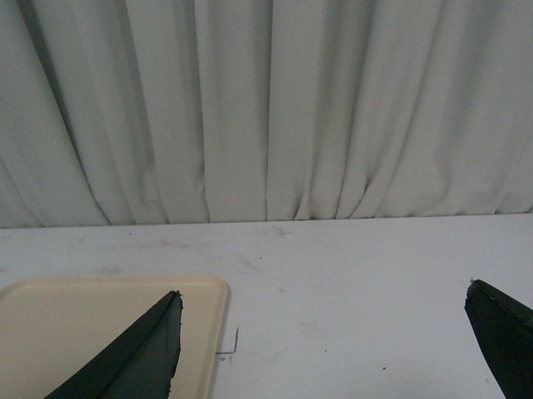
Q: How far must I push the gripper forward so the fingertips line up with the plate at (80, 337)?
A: About 20.9 centimetres
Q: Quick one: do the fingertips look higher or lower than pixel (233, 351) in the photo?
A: Higher
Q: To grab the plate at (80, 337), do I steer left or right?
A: Left
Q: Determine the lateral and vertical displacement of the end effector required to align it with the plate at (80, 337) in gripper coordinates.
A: Left 24.9 centimetres, down 26.5 centimetres
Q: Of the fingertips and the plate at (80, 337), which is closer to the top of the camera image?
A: The fingertips
